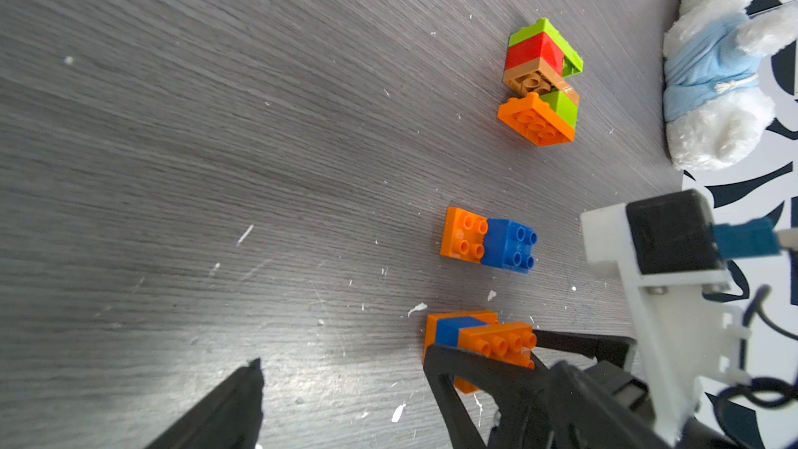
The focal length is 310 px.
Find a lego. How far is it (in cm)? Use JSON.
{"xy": [464, 225], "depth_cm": 20.7}
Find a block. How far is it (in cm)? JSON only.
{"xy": [532, 118], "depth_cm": 24.0}
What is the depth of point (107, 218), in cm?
11.2
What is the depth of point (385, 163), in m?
0.184
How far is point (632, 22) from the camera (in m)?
0.422
